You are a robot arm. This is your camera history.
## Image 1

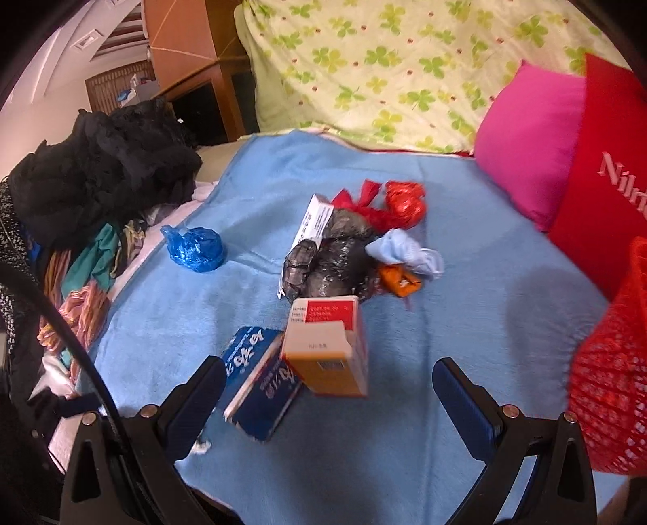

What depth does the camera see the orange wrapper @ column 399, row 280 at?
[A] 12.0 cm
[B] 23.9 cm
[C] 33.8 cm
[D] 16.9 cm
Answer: B
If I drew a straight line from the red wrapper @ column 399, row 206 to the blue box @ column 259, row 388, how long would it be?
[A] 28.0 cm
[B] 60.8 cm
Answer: A
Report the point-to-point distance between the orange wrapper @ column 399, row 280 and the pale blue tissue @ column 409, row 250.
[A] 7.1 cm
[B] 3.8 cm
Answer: B
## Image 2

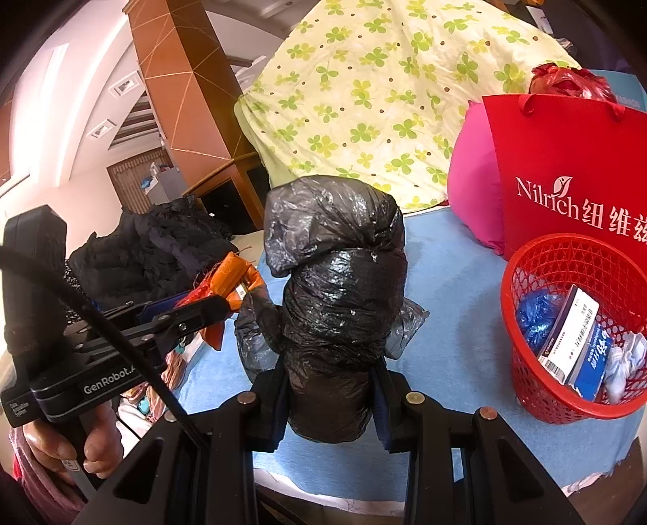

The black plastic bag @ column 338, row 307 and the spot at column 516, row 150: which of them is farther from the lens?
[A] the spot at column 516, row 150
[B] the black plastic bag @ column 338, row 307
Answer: A
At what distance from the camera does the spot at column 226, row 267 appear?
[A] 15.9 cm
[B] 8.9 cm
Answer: A
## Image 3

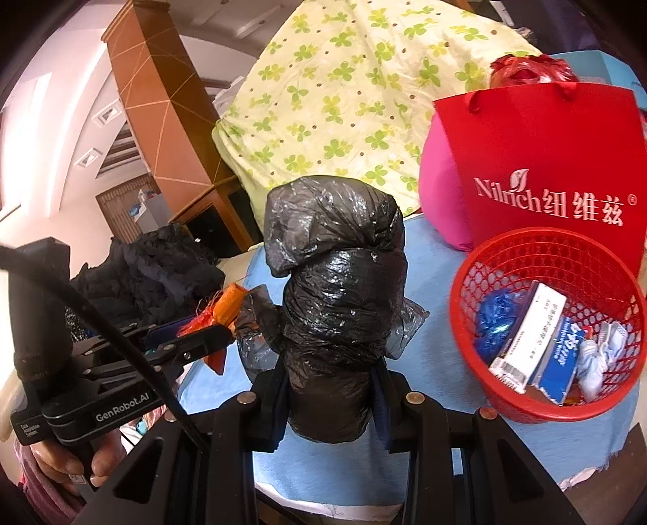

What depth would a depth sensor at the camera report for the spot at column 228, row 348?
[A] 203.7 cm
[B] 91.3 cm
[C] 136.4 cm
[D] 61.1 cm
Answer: D
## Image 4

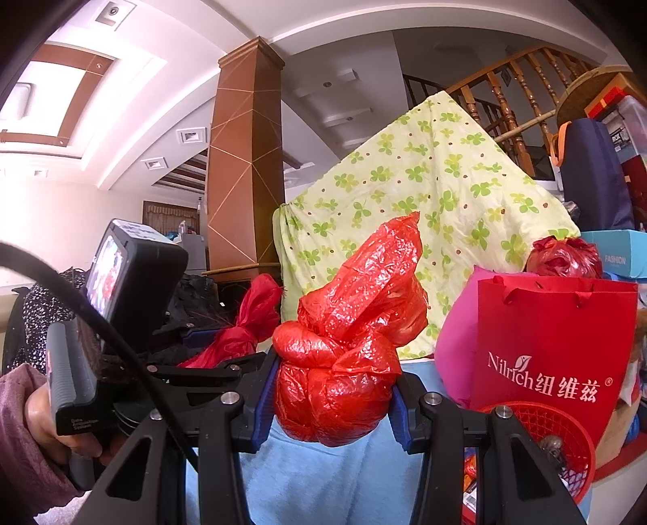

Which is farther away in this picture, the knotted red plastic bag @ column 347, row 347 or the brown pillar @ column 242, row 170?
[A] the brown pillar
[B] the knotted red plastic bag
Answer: A
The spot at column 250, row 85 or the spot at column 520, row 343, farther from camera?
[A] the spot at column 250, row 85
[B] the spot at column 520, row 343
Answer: A
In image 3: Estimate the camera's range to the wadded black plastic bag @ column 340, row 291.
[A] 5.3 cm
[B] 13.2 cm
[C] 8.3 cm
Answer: C
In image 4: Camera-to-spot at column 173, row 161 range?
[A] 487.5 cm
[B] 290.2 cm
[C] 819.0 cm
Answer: B
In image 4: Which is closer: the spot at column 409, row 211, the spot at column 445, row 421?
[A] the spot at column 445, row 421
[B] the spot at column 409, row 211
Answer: A
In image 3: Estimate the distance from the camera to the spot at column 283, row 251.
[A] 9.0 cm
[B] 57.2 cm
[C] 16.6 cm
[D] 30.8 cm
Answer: A
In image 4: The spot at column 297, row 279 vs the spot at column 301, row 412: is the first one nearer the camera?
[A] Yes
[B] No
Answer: B
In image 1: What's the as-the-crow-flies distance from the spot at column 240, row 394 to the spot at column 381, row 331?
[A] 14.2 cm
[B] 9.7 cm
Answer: A
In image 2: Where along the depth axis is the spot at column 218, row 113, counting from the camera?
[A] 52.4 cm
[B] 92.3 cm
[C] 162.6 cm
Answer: B
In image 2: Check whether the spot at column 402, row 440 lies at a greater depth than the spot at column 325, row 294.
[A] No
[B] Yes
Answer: A
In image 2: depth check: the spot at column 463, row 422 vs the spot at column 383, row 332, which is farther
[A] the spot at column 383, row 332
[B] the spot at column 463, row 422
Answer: A
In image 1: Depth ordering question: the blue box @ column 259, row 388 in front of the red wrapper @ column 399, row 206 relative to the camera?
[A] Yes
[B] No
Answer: A
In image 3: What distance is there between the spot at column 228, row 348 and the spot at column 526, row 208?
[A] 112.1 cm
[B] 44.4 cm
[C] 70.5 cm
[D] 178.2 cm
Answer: C
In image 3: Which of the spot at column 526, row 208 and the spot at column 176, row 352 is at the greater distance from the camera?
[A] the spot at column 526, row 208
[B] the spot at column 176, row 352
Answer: A
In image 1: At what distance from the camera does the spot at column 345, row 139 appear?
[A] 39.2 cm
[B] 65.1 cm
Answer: B
